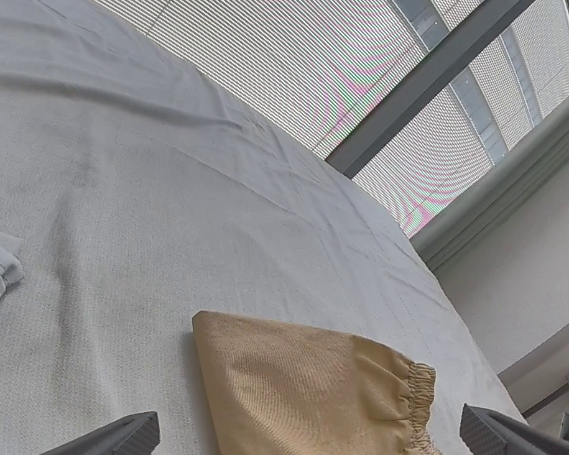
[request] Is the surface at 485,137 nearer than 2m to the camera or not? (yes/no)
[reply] Yes
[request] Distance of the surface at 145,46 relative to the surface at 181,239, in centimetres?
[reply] I get 70.9cm.
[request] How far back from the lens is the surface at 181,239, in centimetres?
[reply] Around 33.4cm.
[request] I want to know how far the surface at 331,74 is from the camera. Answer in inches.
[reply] Roughly 49.6in from the viewpoint.
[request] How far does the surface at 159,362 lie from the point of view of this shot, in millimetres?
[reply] Looks like 217mm.
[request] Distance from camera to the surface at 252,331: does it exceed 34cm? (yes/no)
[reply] No
